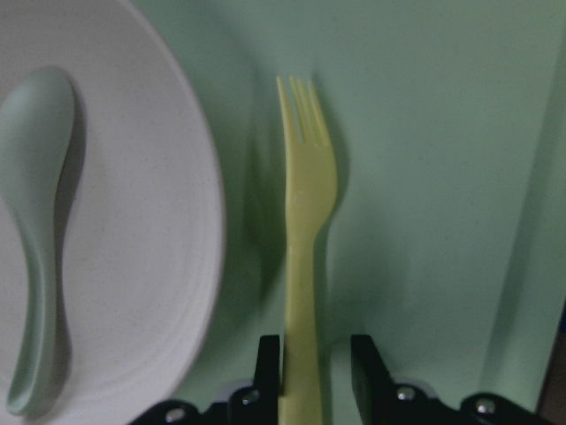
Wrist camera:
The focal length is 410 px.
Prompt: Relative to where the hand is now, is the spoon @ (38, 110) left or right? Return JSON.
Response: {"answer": "left"}

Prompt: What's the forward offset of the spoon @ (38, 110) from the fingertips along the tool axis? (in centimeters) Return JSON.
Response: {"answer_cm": 1.0}

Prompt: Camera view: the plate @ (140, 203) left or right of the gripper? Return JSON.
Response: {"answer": "left"}

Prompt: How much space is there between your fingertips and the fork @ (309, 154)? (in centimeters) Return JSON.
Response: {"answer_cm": 8.0}

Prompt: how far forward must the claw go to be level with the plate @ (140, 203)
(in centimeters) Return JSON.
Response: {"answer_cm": 1.2}

